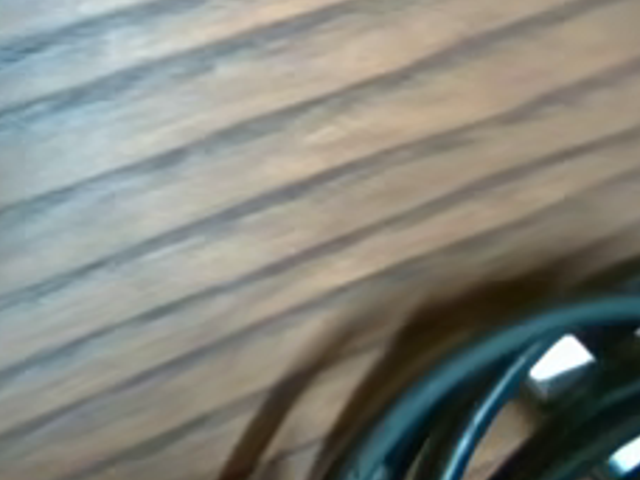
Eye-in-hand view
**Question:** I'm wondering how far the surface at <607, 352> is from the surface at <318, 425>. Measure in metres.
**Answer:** Roughly 0.042 m in a straight line.

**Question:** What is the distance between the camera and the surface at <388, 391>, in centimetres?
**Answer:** 11.5 cm, roughly.

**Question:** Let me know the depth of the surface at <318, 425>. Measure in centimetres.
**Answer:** The surface at <318, 425> sits about 11.1 cm away.

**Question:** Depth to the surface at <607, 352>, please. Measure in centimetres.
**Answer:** Its depth is about 12.6 cm.

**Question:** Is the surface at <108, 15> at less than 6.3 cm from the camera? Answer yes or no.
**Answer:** No.

